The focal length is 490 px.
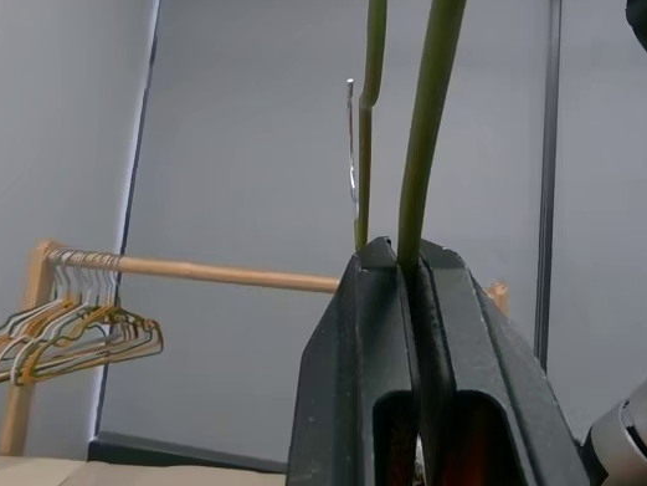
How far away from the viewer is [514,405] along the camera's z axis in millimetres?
61

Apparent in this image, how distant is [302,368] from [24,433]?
3.019 ft

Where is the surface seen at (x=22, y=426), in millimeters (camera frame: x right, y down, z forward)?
(-474, 290, 804)

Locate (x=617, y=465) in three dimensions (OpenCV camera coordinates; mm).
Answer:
(199, 151, 324)

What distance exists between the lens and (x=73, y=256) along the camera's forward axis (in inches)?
33.00

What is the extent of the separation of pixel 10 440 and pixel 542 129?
3.958 ft

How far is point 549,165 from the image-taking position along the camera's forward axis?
111.9 cm

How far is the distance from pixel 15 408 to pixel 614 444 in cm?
82.6

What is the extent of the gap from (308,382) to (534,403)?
3.0 cm

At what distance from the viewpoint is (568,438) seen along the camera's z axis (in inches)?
2.40

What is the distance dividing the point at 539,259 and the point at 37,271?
101.5 centimetres

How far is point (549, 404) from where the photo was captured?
6.3cm

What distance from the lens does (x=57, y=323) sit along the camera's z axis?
2.593 ft

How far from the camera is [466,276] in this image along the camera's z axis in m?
0.08

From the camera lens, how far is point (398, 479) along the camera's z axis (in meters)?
0.07

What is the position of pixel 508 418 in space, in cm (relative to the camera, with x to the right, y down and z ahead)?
(2.3, 2.2, 6.0)

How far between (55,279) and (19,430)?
0.788ft

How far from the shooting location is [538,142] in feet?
3.73
